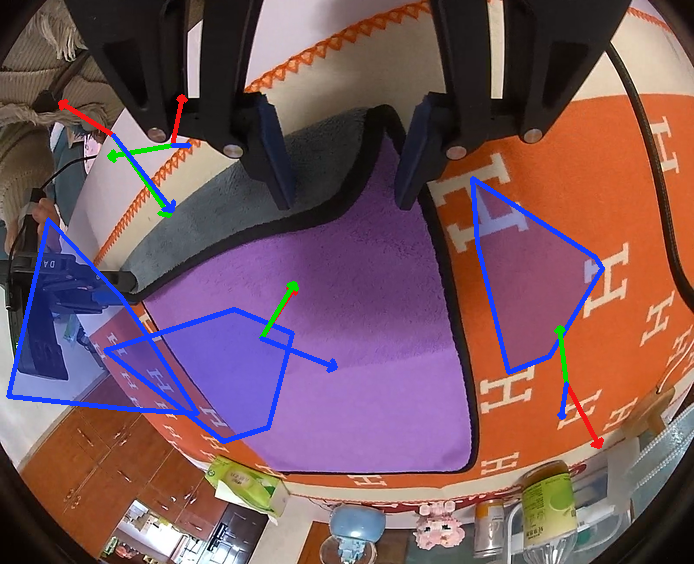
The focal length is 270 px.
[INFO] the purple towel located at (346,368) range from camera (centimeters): 18.8
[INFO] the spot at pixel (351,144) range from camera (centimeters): 11.2
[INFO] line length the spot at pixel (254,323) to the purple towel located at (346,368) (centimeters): 7.7
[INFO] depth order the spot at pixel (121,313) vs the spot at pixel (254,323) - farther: spot at pixel (121,313)
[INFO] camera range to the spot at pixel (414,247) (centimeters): 14.2
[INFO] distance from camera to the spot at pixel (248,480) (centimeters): 32.6
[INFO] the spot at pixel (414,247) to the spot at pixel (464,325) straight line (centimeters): 6.3
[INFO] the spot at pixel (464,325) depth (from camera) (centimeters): 15.7
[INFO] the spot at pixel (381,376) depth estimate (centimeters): 18.4
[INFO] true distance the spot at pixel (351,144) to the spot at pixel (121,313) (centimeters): 37.2
